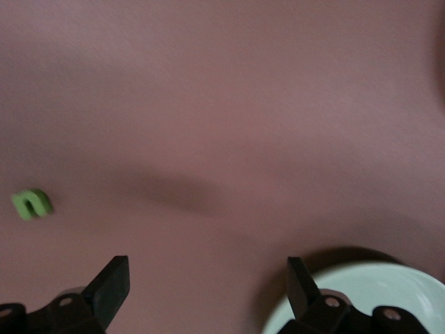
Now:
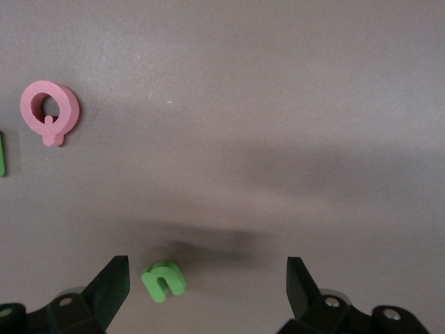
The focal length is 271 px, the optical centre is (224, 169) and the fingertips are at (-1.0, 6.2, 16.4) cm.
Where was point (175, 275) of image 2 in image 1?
[39, 201]
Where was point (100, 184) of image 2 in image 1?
out of view
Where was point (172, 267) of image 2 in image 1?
[38, 194]
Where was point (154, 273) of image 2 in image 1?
[21, 196]
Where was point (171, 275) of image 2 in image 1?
[35, 200]
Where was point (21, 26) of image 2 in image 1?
out of view
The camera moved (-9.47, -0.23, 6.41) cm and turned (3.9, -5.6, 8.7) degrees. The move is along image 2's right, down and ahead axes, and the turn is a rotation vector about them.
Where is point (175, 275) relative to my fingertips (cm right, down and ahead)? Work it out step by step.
Match in image 1: (39, 201)
Lens distortion: small
Without the rotation = (39, 201) rotated by (-3.9, 5.6, -8.7) degrees = (81, 242)
Parallax in x = 81 - 175 = -94 px
Pixels from centre = 81 - 224 = -143 px
Depth = (focal length * move right - pixels from centre * move ahead) / parallax = (271 * (-9.47) - (-143) * 6.41) / (-94) = (-2566.37 - (-916.63)) / (-94) = -1649.74 / (-94) = 17.6 cm
Right of the camera = (x - centre x) * depth / focal length = (175 - 224) * 17.6 / 271 = -3.2 cm
Down from the camera = (y - centre y) * depth / focal length = (275 - 169) * 17.6 / 271 = 6.9 cm
From the fingertips = (right, down, depth) - fingertips = (-3.2, 6.9, 17.6) - (-1.0, 6.2, 16.4) = (-2.2, 0.7, 1.2) cm
Would closing now pinch that exact spot? maybe
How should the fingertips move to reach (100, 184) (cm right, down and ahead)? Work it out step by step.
Match in image 1: out of view, so can't triangulate
Depth by eye ≈ 17.7 cm
Right of the camera = (x - centre x) * depth / focal length = (100 - 224) * 17.7 / 271 = -8.1 cm
Down from the camera = (y - centre y) * depth / focal length = (184 - 169) * 17.7 / 271 = 1.0 cm
From the fingertips = (right, down, depth) - fingertips = (-8.1, 1.0, 17.7) - (-1.0, 6.2, 16.4) = (-7.1, -5.2, 1.3) cm
Would closing now pinch that exact spot? no
